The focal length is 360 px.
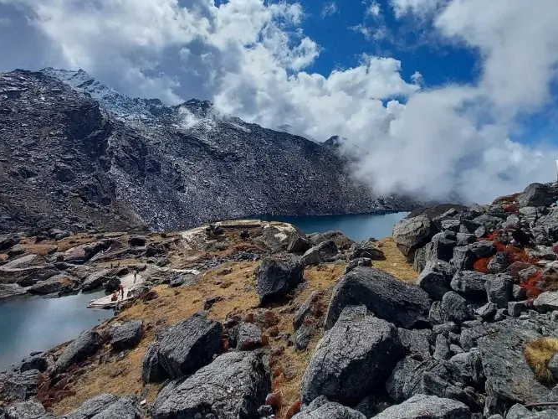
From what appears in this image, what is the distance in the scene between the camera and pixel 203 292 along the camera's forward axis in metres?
28.8

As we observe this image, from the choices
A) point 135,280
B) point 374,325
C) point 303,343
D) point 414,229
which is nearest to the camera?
point 374,325

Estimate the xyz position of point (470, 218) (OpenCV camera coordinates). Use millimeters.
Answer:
(14691, 688, 27194)

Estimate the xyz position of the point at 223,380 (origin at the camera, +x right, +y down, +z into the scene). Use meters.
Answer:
(-1.99, 6.24, 13.32)

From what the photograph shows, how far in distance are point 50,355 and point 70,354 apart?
5.10 m

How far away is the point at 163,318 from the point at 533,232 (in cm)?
2428

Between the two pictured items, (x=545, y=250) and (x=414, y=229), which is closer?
(x=545, y=250)

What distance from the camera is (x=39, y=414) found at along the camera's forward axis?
16.8 metres

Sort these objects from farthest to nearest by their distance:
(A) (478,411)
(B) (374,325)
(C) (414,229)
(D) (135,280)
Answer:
(D) (135,280) > (C) (414,229) > (B) (374,325) > (A) (478,411)

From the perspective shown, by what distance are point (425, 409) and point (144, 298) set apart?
97.2ft

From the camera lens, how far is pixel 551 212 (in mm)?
24194

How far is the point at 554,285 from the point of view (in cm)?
1424

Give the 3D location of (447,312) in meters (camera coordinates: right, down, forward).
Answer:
(6.76, 4.10, 14.22)

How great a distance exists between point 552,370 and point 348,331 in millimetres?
5933

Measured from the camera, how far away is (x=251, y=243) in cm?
5992

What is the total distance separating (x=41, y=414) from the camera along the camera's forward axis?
55.3 ft

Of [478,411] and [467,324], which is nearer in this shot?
[478,411]

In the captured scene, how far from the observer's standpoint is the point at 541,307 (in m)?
12.8

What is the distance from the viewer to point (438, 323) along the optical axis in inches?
560

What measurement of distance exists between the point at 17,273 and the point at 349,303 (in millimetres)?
60610

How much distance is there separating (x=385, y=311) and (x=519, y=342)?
5.32 metres

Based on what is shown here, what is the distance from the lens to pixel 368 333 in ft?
40.6
